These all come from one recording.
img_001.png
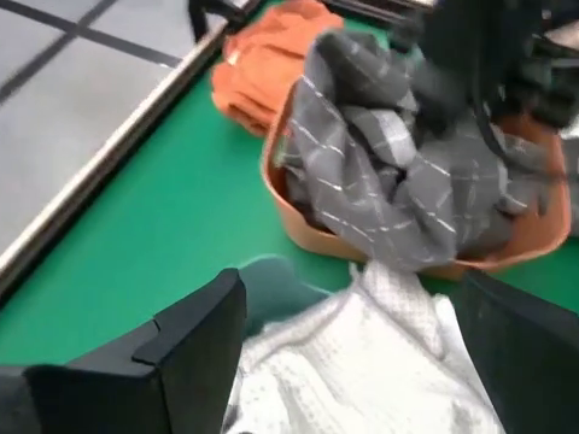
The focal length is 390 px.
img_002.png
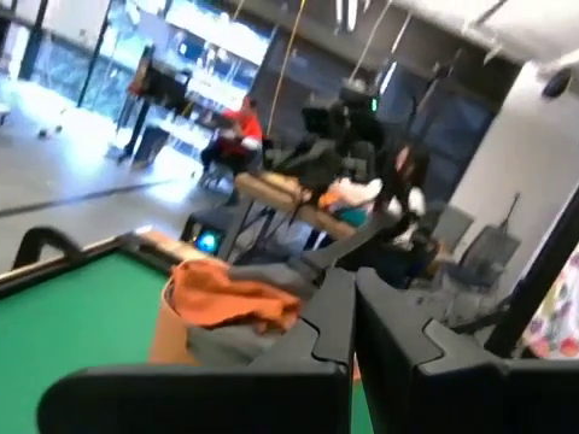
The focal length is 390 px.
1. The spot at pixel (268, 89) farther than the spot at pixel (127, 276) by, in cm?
395.6 cm.
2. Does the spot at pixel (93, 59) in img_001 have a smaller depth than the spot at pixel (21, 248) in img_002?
Nope.
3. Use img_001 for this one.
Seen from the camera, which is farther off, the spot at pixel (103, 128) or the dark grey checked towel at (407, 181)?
The spot at pixel (103, 128).
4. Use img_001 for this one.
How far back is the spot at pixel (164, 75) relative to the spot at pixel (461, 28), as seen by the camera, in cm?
162.7 cm.
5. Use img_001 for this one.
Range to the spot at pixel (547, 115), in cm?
28.8 cm.
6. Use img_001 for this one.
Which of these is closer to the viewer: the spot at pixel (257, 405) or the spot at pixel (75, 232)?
The spot at pixel (257, 405).
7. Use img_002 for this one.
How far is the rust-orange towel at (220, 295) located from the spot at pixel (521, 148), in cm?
494.2 cm.
